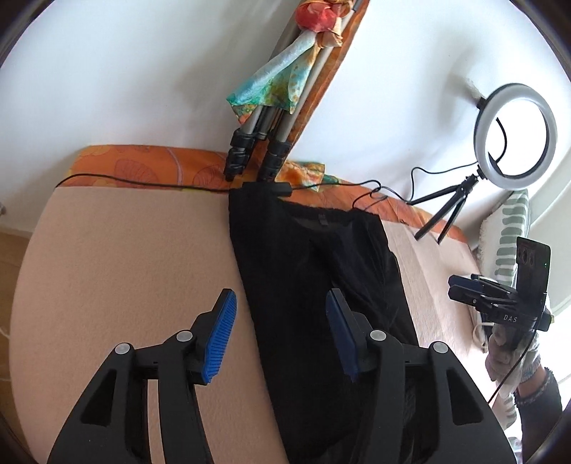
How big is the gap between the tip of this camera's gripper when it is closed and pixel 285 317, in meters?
0.08

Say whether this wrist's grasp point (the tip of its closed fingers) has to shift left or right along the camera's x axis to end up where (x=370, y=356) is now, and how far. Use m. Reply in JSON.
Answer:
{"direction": "right", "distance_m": 0.032}

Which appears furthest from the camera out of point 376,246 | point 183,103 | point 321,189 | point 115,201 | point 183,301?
point 321,189

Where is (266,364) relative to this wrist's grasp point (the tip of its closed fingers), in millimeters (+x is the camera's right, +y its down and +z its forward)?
(-13, 74, 34)

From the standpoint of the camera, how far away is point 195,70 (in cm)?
19.6

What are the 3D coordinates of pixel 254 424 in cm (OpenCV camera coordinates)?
(-2.3, 16.0, 13.4)

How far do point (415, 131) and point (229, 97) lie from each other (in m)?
0.33

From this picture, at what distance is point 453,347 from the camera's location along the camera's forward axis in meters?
0.27

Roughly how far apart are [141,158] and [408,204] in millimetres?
580

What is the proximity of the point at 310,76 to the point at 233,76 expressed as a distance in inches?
3.96

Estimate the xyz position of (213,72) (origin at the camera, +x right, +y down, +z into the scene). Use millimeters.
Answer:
(-84, -202, 205)

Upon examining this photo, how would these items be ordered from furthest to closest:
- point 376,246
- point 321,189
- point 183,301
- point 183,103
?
point 321,189 > point 376,246 > point 183,103 > point 183,301

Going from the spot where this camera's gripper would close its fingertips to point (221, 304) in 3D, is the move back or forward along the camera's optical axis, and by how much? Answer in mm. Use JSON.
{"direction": "back", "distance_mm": 32}

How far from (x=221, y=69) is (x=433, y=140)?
400mm

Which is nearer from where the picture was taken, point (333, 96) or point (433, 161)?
point (333, 96)

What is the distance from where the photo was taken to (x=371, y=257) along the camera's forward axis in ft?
0.96

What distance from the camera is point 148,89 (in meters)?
0.20

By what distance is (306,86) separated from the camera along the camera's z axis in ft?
0.64

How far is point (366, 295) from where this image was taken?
0.787 feet

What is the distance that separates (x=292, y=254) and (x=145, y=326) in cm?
16.8

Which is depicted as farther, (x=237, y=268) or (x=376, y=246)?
(x=376, y=246)

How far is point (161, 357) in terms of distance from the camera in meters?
0.06

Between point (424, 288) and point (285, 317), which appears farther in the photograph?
point (424, 288)

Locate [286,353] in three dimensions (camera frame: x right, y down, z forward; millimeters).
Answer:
(4, 104, 176)

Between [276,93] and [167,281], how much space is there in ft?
0.71

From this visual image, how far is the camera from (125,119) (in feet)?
0.72

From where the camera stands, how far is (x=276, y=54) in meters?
0.16
